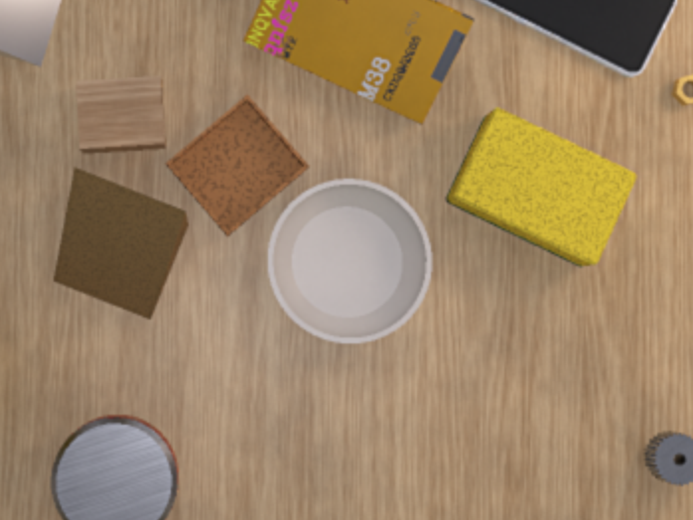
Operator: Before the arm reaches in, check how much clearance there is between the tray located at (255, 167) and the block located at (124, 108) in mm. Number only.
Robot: 9
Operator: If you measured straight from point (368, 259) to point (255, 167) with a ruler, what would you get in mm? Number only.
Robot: 102
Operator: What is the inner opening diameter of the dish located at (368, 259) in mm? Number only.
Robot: 106
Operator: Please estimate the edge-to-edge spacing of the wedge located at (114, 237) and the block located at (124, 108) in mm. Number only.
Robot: 24
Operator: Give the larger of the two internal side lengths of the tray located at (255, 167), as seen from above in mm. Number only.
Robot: 70
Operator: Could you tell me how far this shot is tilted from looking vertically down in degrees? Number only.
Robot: 7
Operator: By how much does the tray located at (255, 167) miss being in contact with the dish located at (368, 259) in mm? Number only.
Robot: 13
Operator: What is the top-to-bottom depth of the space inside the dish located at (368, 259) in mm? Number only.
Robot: 18
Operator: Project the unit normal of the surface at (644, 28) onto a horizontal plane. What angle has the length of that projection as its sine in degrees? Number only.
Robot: 0
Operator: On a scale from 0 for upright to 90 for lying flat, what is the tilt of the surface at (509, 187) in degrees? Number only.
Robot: 90
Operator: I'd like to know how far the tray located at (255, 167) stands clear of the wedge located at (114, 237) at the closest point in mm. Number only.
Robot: 16
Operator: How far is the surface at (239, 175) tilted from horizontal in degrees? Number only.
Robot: 0
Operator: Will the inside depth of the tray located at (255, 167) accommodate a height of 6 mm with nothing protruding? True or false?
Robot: true
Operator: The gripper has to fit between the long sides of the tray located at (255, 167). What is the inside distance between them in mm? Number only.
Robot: 62
